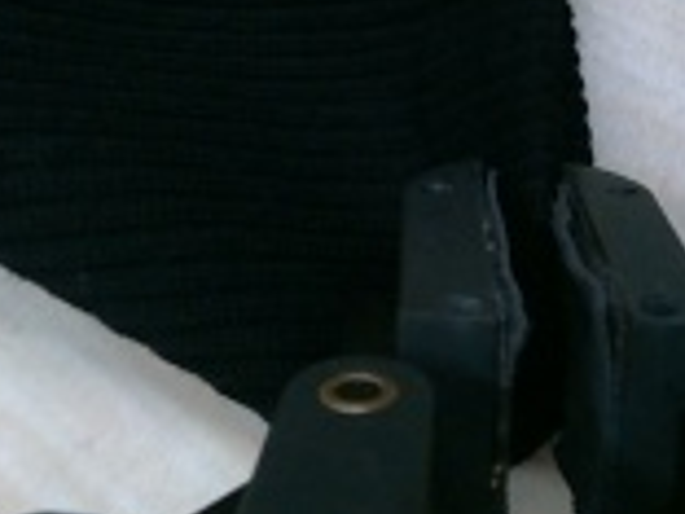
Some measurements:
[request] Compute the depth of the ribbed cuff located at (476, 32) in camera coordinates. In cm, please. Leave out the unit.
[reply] 10.3
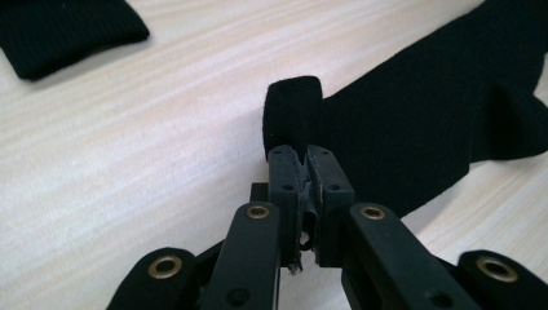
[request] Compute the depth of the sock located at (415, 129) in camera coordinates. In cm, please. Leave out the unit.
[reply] 16.3
